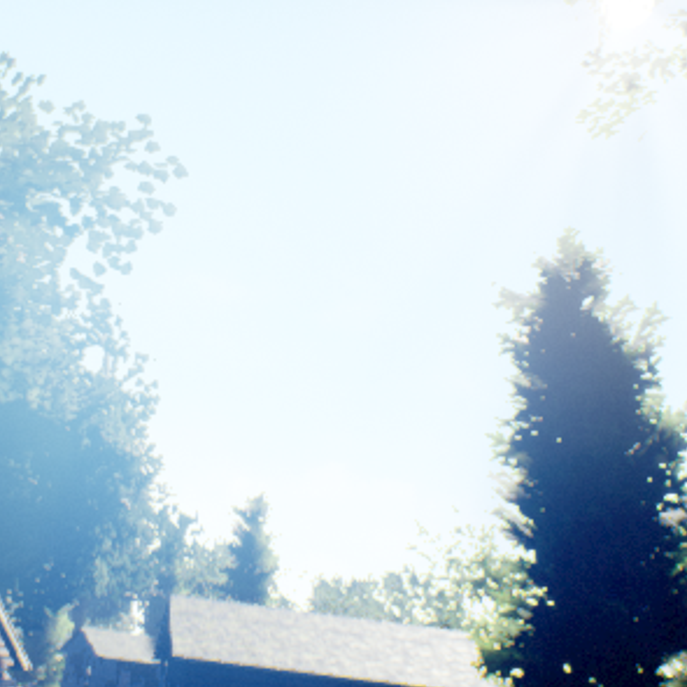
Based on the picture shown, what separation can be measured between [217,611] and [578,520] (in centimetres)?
1360

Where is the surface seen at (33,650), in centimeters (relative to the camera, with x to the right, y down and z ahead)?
(-3206, 3124, 7501)

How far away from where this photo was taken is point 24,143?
16498 millimetres

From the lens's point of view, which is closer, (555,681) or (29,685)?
(555,681)

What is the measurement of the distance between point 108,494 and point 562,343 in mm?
24413

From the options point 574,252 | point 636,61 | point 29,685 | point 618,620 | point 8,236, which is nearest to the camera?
point 636,61

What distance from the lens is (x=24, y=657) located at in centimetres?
2750

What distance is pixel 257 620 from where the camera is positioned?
97.2ft

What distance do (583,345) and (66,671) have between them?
6501cm

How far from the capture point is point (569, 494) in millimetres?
26642

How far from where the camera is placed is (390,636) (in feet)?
102

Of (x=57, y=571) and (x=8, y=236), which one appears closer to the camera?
(x=8, y=236)

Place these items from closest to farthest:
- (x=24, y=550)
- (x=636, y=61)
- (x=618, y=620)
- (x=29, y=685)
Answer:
(x=636, y=61) → (x=618, y=620) → (x=24, y=550) → (x=29, y=685)

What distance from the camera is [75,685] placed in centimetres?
6914

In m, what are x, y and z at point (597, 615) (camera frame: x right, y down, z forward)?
(7.33, 8.10, 25.61)

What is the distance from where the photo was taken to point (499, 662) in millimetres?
25474

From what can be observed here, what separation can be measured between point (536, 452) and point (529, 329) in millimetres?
5108

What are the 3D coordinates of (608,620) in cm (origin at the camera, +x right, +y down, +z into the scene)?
(745, 799, 2494)

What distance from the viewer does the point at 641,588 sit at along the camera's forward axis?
1022 inches

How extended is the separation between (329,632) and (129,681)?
45.5 meters

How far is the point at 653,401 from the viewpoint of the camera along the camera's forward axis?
28893mm

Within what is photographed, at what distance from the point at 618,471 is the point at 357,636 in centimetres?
1142

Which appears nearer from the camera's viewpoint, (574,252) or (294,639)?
(294,639)
